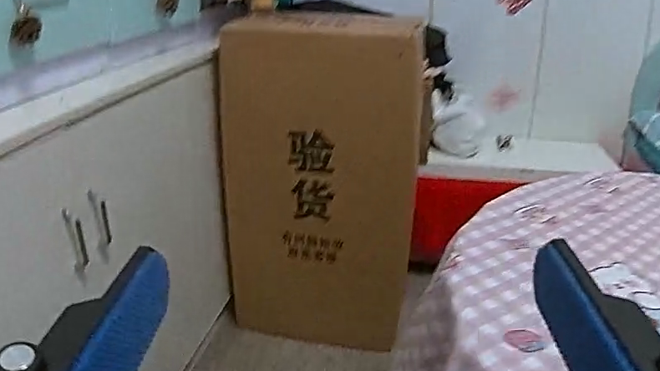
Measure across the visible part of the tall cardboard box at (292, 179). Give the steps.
True span: about 44.6 cm
Edge pixels: (224, 176), (414, 185)
Apparent span = sqrt((414 - 224)^2 + (185 - 176)^2) = 190 px
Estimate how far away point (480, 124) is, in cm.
159.5
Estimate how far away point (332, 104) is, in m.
1.101
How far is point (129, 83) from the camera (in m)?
0.832
